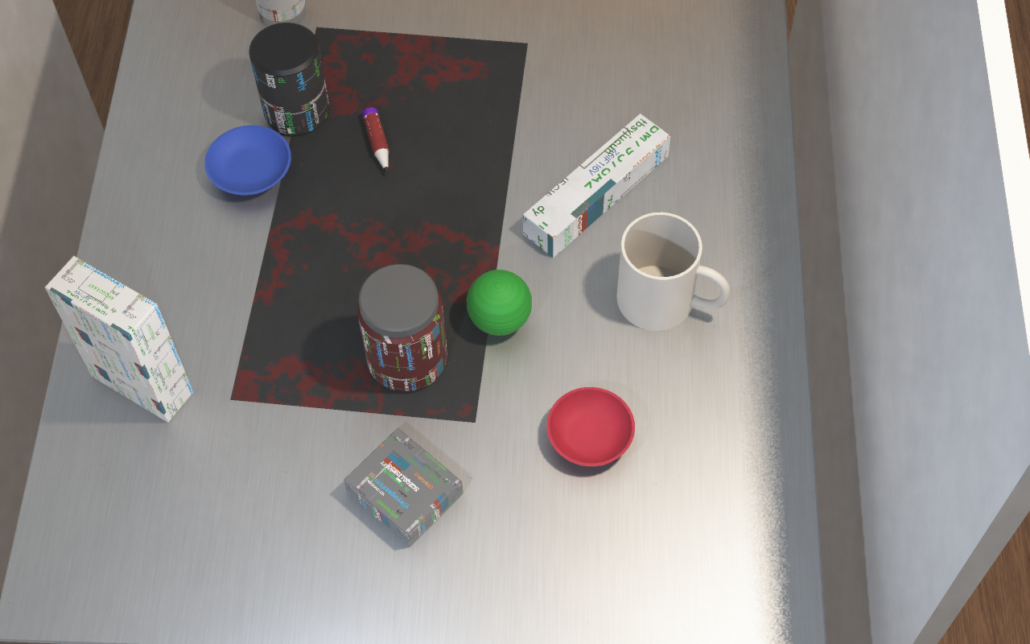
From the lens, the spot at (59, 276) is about 140 centimeters away.
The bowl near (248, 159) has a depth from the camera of 168 centimeters.
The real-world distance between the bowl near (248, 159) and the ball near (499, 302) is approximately 36 centimeters.
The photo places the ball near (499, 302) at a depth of 151 centimeters.
